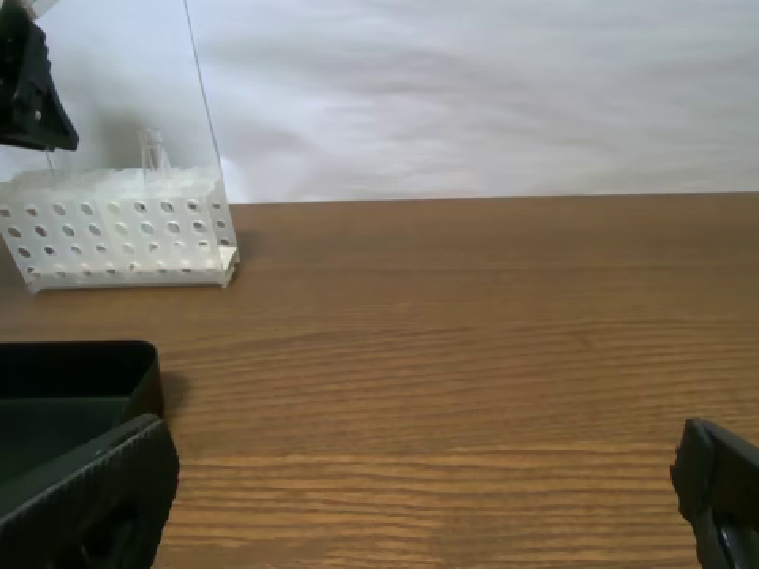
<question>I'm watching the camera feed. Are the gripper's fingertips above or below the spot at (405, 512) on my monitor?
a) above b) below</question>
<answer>a</answer>
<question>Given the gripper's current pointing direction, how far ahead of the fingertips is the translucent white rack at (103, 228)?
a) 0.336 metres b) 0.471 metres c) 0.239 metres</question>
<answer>a</answer>
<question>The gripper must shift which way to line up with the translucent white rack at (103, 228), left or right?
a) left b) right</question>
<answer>a</answer>
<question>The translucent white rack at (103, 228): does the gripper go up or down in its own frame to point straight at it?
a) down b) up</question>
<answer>a</answer>
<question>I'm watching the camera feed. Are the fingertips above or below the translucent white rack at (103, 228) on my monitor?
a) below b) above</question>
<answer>a</answer>
